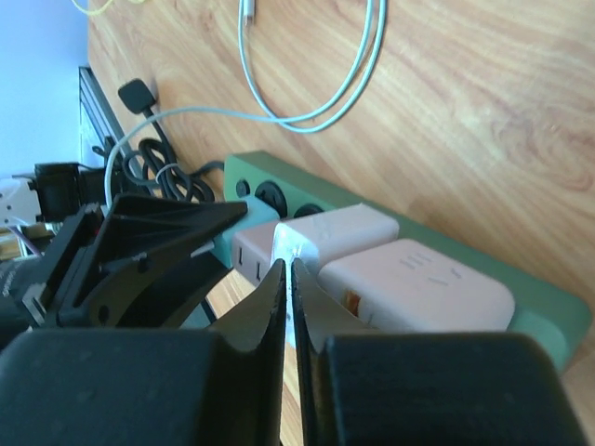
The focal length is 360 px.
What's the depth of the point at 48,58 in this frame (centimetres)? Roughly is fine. ~69 centimetres.
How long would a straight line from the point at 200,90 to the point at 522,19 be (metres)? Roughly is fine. ~0.30 metres.
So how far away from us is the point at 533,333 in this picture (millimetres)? ~135 millimetres.
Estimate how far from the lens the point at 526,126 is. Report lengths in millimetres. ~152 millimetres.
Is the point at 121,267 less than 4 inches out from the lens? No.
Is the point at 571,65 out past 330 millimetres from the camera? No.
